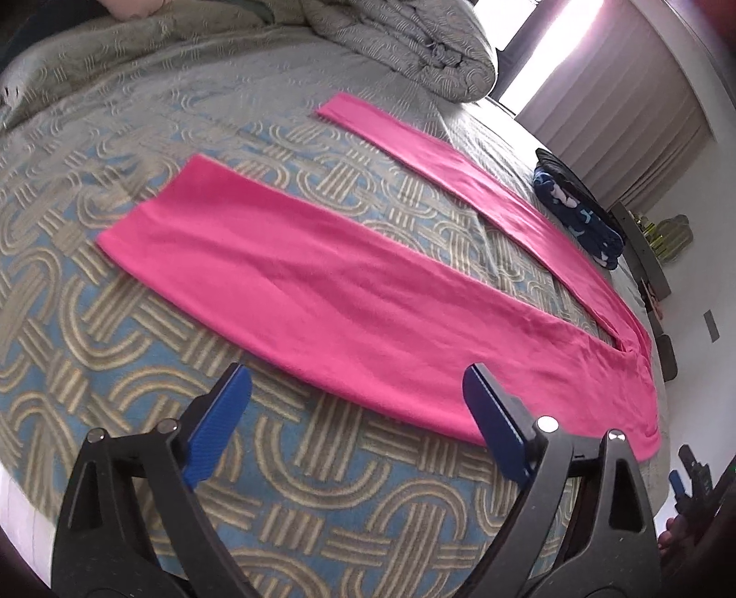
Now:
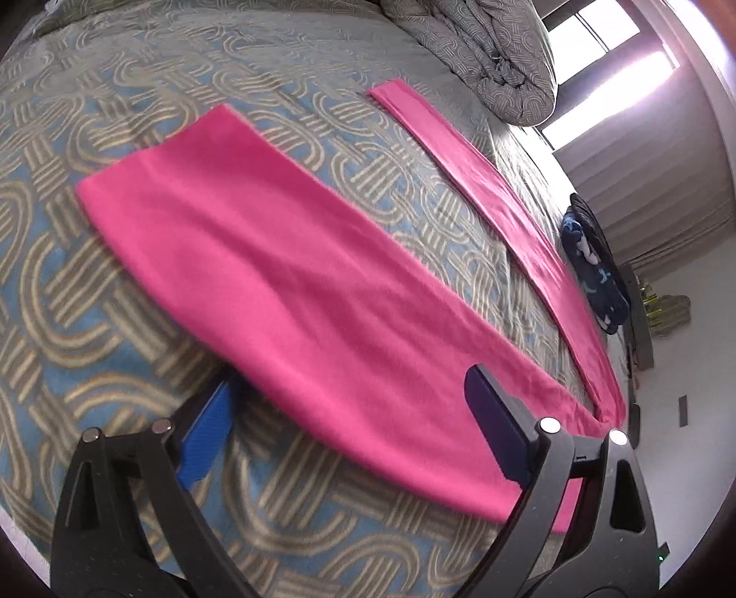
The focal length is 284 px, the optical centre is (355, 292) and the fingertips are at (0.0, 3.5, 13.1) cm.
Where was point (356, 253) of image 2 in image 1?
[332, 242]
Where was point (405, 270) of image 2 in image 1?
[377, 247]
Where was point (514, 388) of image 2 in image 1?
[513, 328]
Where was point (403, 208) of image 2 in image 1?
[367, 200]
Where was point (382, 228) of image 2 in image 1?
[353, 220]
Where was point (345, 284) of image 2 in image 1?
[328, 266]
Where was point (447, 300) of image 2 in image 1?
[421, 264]
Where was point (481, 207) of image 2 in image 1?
[443, 184]
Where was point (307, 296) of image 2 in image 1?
[298, 282]
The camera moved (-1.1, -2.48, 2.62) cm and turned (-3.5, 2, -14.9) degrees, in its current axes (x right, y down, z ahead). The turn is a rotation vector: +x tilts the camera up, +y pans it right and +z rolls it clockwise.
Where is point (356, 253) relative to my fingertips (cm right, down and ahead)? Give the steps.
Match in image 1: (332, 242)
Lens distortion: small
Corrected for the turn = (332, 242) rotated by (3.5, -2, 14.9) degrees = (338, 218)
Disparity in y = 218 - 253 = -35 px
Pixels from centre = 218 - 292 = -74 px
Depth = (focal length × move down - pixels from centre × move ahead) / disparity = (284 × (-2.48) - (-74) × 2.62) / (-35) = (-704.32 - (-193.88)) / (-35) = -510.44 / (-35) = 14.6 cm
Right of the camera = (x - centre x) × depth / focal length = (356 - 355) × 14.6 / 284 = 0.1 cm
Down from the camera = (y - centre y) × depth / focal length = (253 - 292) × 14.6 / 284 = -2.0 cm
From the fingertips = (right, down, depth) - fingertips = (0.1, -2.0, 14.6) - (0.0, 3.5, 13.1) = (0.1, -5.5, 1.5) cm
Between the fingers? no
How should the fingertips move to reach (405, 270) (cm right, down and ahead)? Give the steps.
Match in image 1: (377, 247)
Lens distortion: small
Corrected for the turn = (377, 247) rotated by (3.5, -2, 14.9) degrees = (381, 235)
Disparity in y = 235 - 270 = -35 px
Pixels from centre = 235 - 292 = -57 px
Depth = (focal length × move down - pixels from centre × move ahead) / disparity = (284 × (-2.48) - (-57) × 2.62) / (-35) = (-704.32 - (-149.34)) / (-35) = -554.98 / (-35) = 15.9 cm
Right of the camera = (x - centre x) × depth / focal length = (405 - 355) × 15.9 / 284 = 2.8 cm
Down from the camera = (y - centre y) × depth / focal length = (270 - 292) × 15.9 / 284 = -1.2 cm
From the fingertips = (right, down, depth) - fingertips = (2.8, -1.2, 15.9) - (0.0, 3.5, 13.1) = (2.8, -4.7, 2.8) cm
Between the fingers? no
